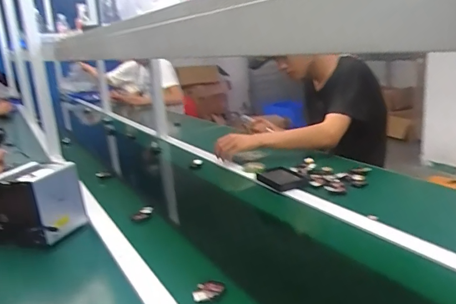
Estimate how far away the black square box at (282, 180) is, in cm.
112.5
